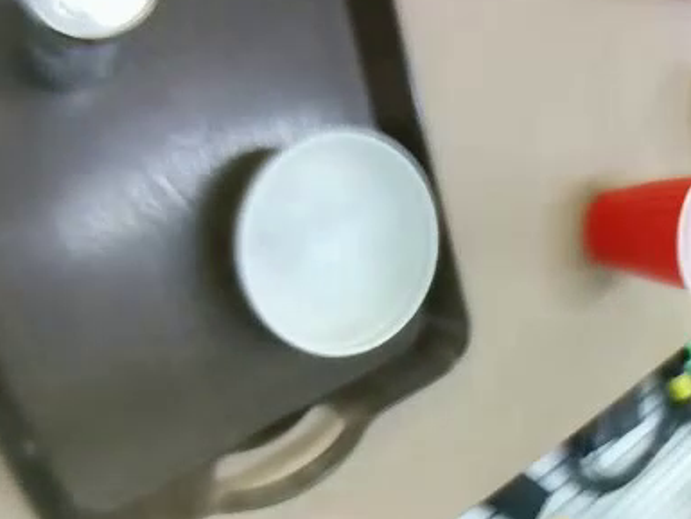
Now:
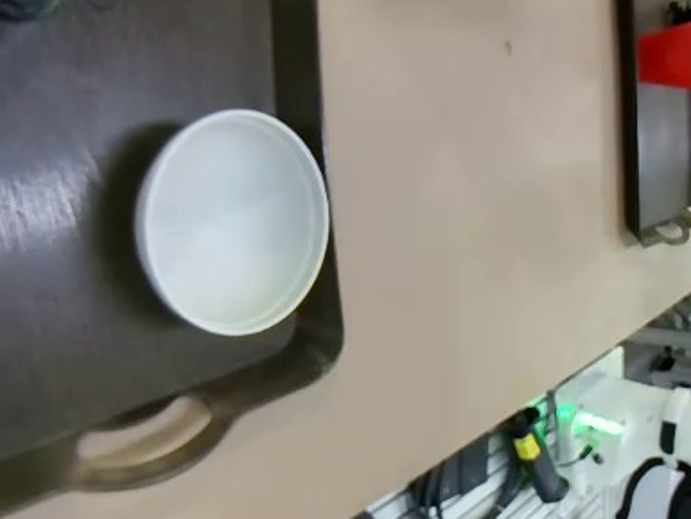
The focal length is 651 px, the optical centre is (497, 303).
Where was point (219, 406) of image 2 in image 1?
[353, 410]
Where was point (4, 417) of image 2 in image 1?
[136, 458]
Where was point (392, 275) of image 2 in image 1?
[520, 248]
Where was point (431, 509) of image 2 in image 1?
[585, 457]
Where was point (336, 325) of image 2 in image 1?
[460, 318]
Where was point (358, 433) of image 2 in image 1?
[498, 409]
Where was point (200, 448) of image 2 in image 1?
[335, 456]
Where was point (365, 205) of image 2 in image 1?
[482, 184]
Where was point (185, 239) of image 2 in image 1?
[292, 263]
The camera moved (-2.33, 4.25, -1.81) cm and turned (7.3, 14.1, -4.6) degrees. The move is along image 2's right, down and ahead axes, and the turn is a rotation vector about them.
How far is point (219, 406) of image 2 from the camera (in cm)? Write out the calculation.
Same point in image 1: (353, 410)
Lens distortion: too large to triangulate
Estimated depth ≈ 37.4 cm
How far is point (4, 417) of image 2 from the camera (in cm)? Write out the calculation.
Same point in image 1: (136, 458)
Lens distortion: too large to triangulate
Estimated depth ≈ 25.8 cm
